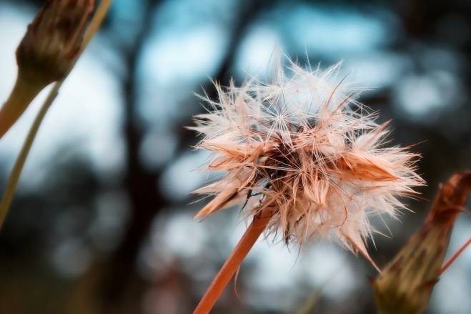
Q1. Give me the depth of the dried plant pod @ (305, 157).
A1. I'd say 11.2 centimeters.

Q2. Tell me the distance between the camera and the surface at (422, 240).
A2. 11.1 centimeters.

Q3. Does the surface at (271, 84) fall at a range of less than 23 centimeters from the camera?
A3. yes

Q4. How far is the surface at (321, 162) from me, looking through this camera?
A4. About 11.2 centimeters.

Q5. Estimate how far from the lens the surface at (251, 131) is.
A5. About 11.8 centimeters.

Q6. Distance between the dried plant pod @ (305, 157) and the surface at (422, 240) please
A6. Somewhere around 1.8 centimeters.

